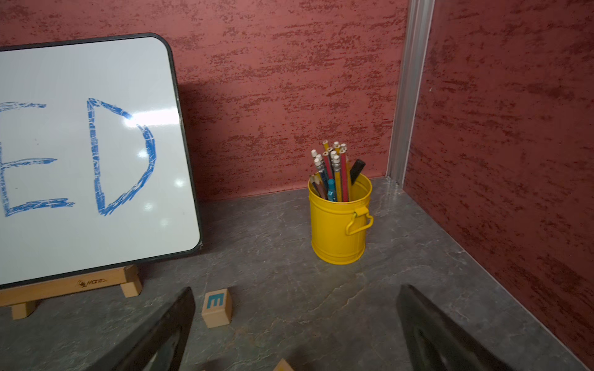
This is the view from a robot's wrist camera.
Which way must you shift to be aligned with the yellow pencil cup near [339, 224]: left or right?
right

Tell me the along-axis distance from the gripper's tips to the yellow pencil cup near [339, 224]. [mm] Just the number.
174

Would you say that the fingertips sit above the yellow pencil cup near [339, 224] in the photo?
no

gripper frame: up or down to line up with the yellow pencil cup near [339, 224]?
down

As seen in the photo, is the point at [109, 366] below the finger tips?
yes

